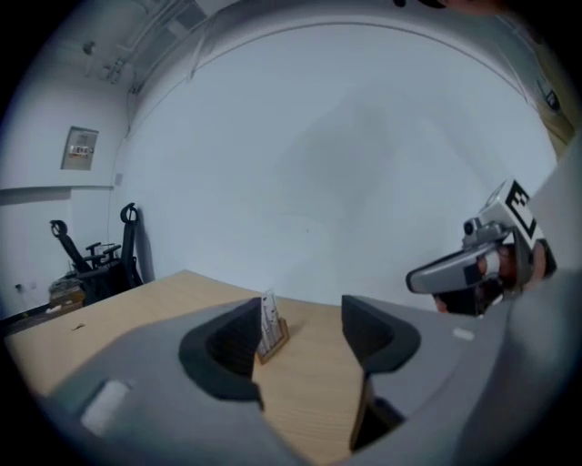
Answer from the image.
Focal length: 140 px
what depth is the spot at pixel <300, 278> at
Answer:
around 453 mm
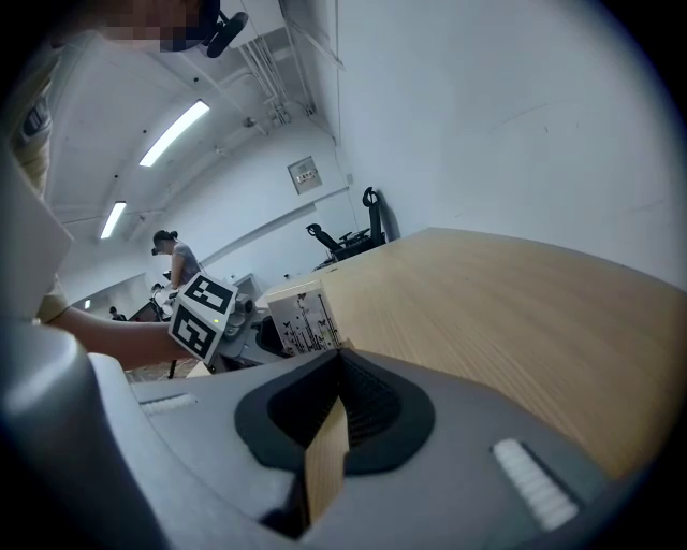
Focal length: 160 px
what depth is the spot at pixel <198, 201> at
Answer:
around 2447 mm
